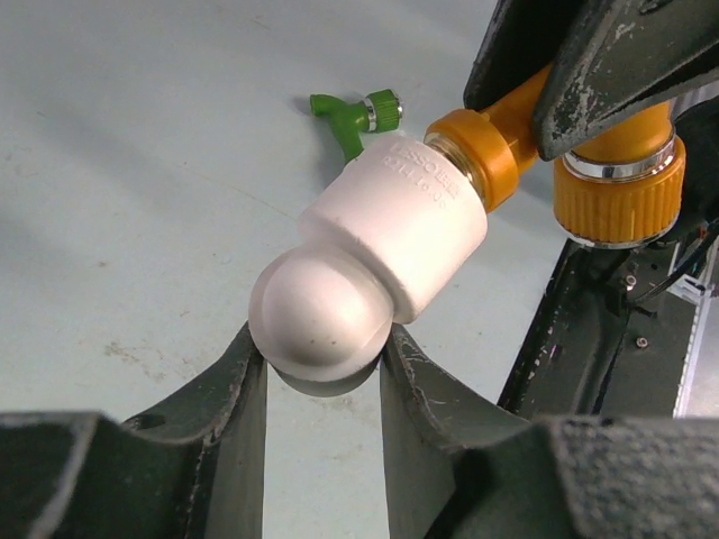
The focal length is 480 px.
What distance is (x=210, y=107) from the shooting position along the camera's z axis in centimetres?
45.7

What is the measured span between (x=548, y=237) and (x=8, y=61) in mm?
538

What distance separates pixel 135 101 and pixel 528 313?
408 mm

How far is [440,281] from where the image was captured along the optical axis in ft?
0.36

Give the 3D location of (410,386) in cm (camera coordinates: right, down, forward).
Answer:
(1.0, 2.3, 9.4)

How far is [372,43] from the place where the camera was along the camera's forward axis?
0.54 meters

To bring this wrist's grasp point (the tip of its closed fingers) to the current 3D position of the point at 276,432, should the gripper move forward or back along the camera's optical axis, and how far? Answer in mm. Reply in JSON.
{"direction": "forward", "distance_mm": 192}

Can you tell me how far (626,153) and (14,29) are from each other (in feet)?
1.83

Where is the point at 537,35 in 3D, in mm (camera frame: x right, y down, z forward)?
(47, -63, 130)

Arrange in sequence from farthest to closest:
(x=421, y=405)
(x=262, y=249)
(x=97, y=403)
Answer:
(x=262, y=249)
(x=97, y=403)
(x=421, y=405)

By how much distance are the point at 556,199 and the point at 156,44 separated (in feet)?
1.52

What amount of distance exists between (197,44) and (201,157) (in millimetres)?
147

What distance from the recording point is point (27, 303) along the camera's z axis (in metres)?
0.34

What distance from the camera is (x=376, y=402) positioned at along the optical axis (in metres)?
0.36

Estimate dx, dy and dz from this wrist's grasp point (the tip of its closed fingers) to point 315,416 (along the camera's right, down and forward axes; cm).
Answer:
(-2.4, 8.9, 20.3)

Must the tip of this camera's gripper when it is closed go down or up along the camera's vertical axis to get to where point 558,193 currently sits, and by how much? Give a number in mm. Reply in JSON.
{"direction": "up", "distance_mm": 43}

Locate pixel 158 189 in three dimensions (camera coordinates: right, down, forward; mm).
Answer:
(-173, -69, 408)

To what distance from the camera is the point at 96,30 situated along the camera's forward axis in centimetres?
47.3

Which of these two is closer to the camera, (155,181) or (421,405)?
(421,405)

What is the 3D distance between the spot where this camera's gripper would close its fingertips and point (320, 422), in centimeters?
22.3

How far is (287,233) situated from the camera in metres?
0.41

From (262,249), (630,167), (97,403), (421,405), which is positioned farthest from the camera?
(262,249)

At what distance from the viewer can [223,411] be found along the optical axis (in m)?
0.08

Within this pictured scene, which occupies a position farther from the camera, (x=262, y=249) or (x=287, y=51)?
(x=287, y=51)

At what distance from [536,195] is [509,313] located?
136 mm

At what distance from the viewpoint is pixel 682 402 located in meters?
0.41
